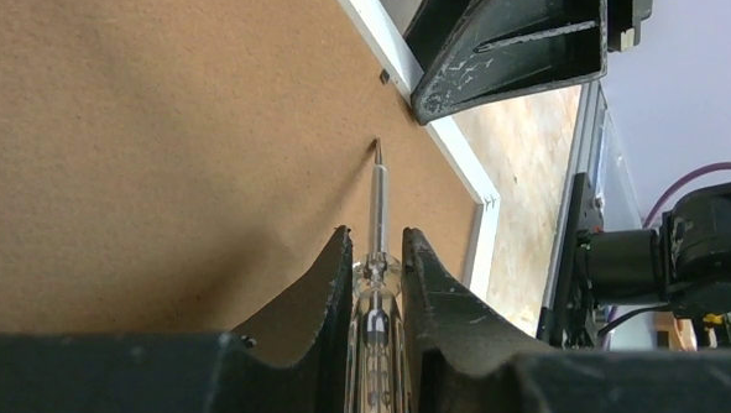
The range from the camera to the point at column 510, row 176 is 37.0 cm.
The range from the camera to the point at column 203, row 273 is 14.6 cm.
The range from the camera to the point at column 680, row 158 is 70.4 cm.
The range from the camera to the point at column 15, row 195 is 11.1 cm.
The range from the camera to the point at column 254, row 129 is 16.3 cm.
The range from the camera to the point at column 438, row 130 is 23.7 cm.
